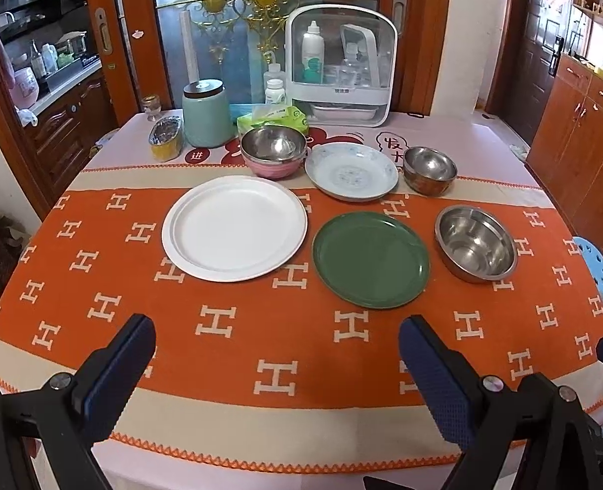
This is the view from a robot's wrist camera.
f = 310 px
How far is the patterned white plate at pixel x=351, y=170 away from the green tissue pack at pixel x=273, y=119 in mm?
Answer:
198 mm.
What's the depth to the green plate at pixel x=371, y=259 in mm?
Answer:
443 mm.
what depth is the white storage box at pixel x=340, y=67 at
In mm, please.
Answer:
632 mm.
Identify whichever of the large steel bowl at pixel x=476, y=242 and the small tin at pixel x=166, y=138 lies farther from the camera.
Answer:
The small tin.
What's the range from the camera to the green tissue pack at pixel x=273, y=119 in mm?
Answer:
610 mm.
How far off is point x=325, y=358 from whoever took this picture in mm?
Answer:
349 mm.
